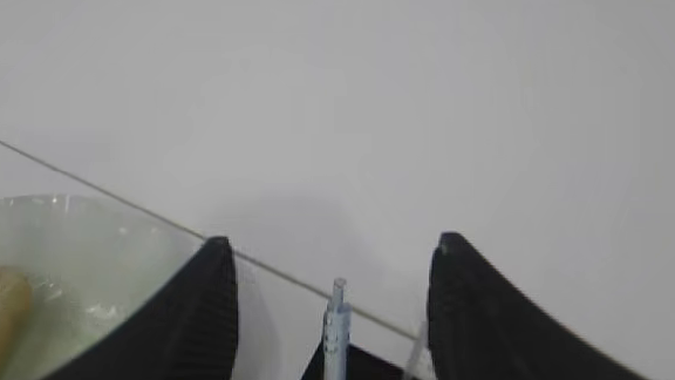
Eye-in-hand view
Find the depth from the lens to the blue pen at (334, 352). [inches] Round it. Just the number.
10
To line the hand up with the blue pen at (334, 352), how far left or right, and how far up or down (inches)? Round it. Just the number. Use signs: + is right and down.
(0, 4)
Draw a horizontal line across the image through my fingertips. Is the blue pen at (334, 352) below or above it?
below
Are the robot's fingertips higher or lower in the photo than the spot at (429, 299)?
higher
